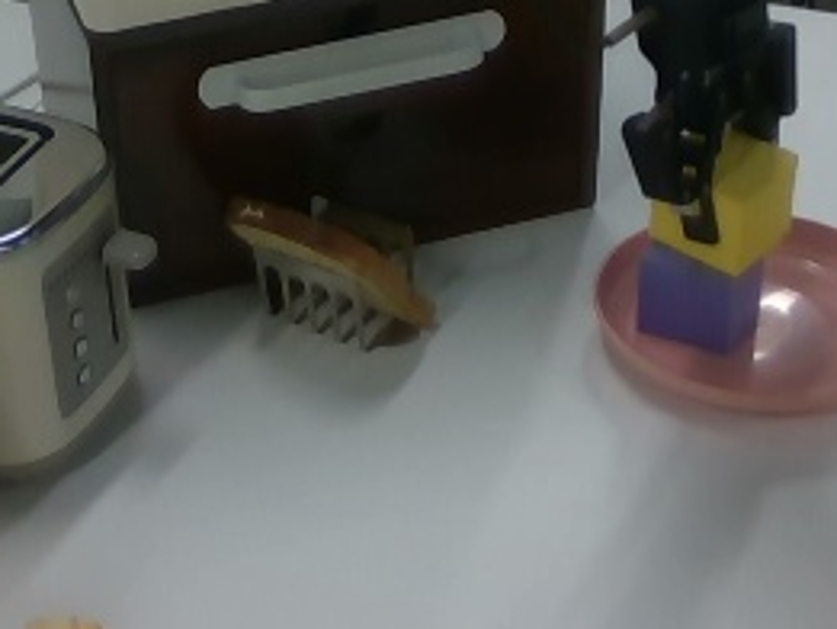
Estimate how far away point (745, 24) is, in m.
1.11
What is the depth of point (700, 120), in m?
1.15
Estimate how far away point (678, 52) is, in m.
1.12
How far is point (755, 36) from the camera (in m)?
1.12
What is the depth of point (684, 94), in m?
1.14
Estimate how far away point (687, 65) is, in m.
1.12
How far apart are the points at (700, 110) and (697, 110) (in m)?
0.003
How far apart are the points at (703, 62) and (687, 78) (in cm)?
1.6
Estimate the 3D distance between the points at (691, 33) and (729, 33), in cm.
2.1
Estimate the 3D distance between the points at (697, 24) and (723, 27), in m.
0.01
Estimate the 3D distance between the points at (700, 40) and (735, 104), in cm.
7.3
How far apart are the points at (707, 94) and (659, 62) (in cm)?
3.6
